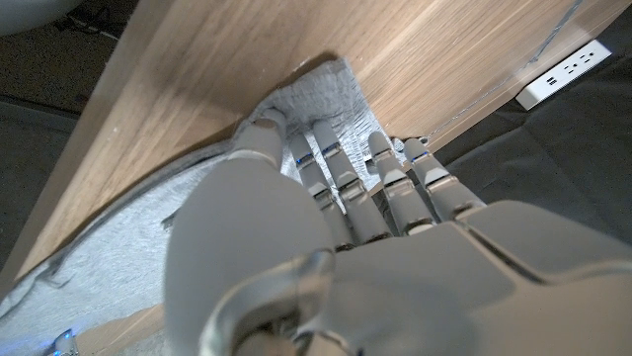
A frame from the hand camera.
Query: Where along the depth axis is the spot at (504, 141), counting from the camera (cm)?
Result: Approximately 60.4 cm
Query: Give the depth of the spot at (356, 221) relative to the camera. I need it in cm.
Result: Approximately 10.3 cm
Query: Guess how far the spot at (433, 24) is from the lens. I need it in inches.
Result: Approximately 6.1 in
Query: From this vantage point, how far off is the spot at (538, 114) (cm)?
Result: Approximately 57.3 cm
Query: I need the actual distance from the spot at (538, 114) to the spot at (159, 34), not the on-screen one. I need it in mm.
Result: Approximately 817 mm
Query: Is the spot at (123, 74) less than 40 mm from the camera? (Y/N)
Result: N
